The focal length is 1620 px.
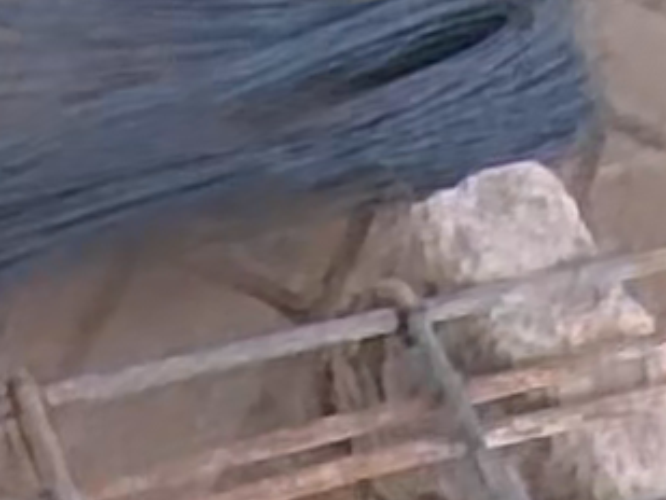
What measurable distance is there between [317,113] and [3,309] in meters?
0.20

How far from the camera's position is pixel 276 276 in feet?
2.75

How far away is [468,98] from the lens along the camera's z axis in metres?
0.88

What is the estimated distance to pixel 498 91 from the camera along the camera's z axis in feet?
2.91

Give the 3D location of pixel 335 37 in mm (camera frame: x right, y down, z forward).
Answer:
(1, -114, 880)

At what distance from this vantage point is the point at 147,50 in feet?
2.86

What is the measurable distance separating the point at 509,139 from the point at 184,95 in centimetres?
17.9

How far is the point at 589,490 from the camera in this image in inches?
25.79

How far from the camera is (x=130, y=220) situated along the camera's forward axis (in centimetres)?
81.6

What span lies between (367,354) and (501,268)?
0.295ft

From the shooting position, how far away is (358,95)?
0.86 metres

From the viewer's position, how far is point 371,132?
2.823 ft

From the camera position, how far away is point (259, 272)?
0.84 meters

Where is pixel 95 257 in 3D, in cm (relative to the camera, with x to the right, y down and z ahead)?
(-11.9, 0.4, 80.5)

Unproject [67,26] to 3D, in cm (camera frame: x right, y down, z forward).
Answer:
(-14.4, -12.2, 87.4)

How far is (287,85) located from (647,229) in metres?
0.21
